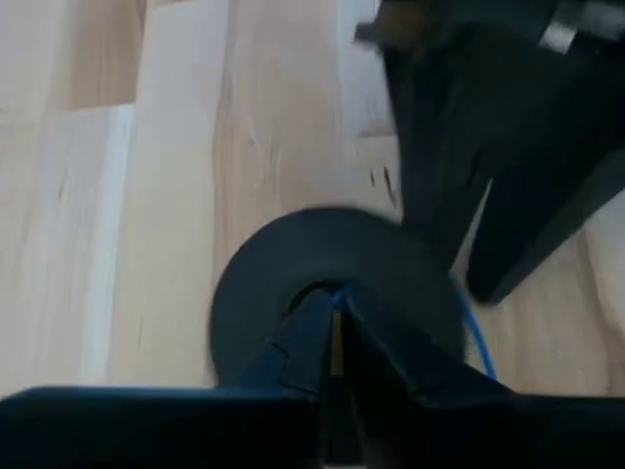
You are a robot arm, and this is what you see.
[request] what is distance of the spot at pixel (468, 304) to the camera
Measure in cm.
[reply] 14.2
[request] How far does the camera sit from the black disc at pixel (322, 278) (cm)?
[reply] 11.6
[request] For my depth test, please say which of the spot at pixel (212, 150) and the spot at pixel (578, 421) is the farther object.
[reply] spot at pixel (212, 150)
